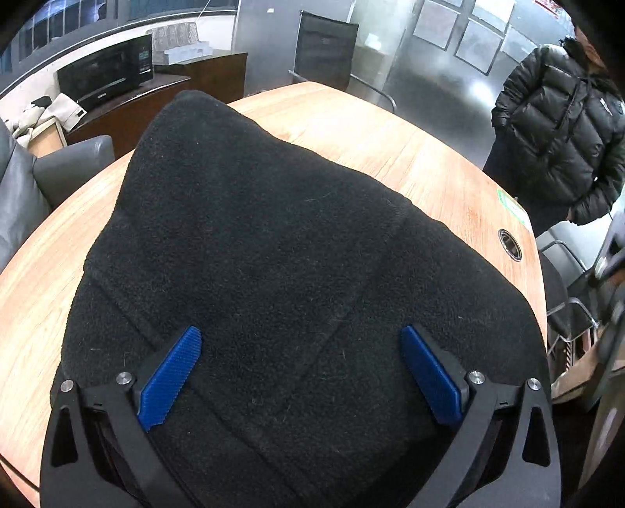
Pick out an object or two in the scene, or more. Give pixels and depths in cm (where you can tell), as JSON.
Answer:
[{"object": "black puffer jacket", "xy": [562, 128]}, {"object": "round wooden table", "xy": [391, 133], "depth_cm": 42.9}, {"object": "black fleece garment", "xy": [281, 250]}, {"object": "grey armchair", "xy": [23, 188]}]

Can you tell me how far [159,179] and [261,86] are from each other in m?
1.86

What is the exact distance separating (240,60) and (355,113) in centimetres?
125.6

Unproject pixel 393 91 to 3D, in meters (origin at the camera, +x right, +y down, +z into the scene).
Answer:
(0.630, -1.122, 1.256)

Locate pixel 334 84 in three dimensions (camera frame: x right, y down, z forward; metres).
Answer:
(0.203, -1.040, 1.171)

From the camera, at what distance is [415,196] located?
313mm

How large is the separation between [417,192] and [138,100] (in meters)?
1.15

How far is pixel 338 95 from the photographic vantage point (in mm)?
507

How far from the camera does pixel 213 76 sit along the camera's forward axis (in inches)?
41.59

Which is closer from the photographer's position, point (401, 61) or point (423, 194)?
point (423, 194)

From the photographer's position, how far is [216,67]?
1.03m

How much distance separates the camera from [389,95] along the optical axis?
4.219 ft

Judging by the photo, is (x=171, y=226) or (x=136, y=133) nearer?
(x=171, y=226)

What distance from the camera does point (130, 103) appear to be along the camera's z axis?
69.0 cm

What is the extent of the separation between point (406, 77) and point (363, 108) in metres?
1.18

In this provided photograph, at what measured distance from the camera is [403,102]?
1279 millimetres

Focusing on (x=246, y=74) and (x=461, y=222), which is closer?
(x=461, y=222)

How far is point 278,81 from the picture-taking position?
4.658 feet
